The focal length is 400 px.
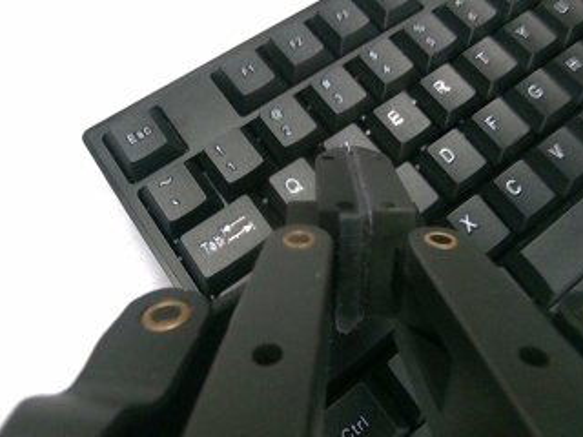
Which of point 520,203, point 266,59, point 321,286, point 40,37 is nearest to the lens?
point 321,286

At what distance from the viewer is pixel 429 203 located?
0.352ft

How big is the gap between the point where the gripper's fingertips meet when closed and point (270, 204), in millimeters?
19

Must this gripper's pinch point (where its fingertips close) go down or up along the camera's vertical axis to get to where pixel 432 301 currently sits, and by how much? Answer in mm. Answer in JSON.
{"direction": "down", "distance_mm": 19}

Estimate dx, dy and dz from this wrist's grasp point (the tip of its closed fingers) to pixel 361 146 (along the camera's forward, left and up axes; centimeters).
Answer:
(0.2, -0.7, 1.5)

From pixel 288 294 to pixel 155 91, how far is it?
92 mm

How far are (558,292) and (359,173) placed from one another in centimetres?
6.3

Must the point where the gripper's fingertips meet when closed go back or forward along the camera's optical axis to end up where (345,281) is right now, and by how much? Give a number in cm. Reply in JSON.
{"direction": "back", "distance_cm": 2.3}

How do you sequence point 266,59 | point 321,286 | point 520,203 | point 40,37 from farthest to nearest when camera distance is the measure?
point 40,37
point 266,59
point 520,203
point 321,286

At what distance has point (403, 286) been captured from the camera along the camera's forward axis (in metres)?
0.079

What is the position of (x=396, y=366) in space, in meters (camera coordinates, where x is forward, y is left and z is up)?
(0.095, -0.026, -0.037)

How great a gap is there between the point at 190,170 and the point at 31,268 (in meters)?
0.059

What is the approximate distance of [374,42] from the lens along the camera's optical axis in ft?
0.421

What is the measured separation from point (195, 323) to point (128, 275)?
70 millimetres

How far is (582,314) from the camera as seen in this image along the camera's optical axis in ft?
0.190

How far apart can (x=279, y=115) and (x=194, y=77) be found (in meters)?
0.032

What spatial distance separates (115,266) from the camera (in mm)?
124

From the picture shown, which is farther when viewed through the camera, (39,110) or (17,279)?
(39,110)

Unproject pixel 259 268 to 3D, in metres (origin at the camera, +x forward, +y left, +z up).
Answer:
(0.069, 0.005, -0.009)

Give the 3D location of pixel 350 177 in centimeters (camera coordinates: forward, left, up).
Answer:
(9.2, -1.4, 1.0)

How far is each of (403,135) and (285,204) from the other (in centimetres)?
4.0

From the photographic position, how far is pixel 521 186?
0.355ft

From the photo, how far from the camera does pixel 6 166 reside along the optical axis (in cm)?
13.7

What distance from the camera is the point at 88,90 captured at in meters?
0.147

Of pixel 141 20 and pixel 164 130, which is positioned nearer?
pixel 164 130

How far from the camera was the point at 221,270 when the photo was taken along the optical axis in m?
0.104

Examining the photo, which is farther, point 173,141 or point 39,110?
point 39,110
